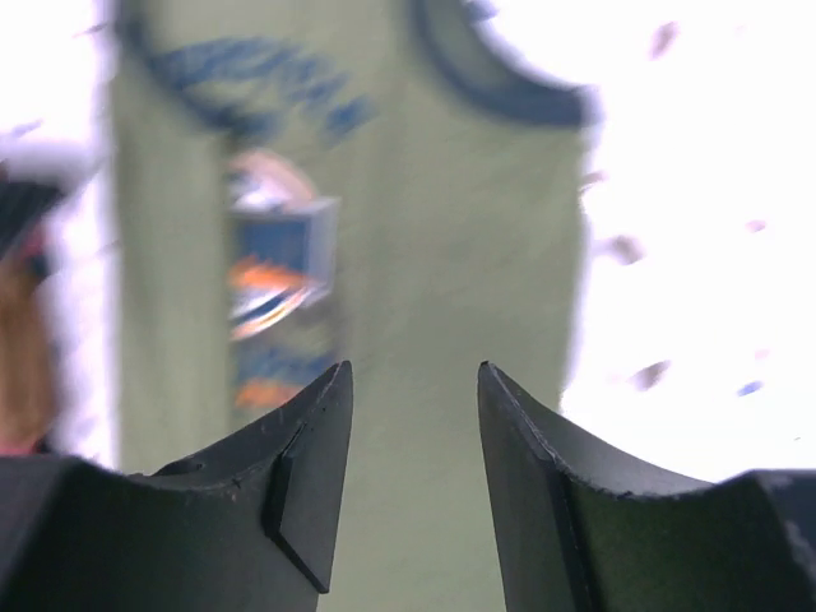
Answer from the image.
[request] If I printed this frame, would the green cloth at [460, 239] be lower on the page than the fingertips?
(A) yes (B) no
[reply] B
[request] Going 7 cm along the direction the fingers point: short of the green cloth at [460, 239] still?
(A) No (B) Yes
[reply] B
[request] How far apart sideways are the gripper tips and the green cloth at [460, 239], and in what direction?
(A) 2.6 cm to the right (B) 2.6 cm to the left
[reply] A
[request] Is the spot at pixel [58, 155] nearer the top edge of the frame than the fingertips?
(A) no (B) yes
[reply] B
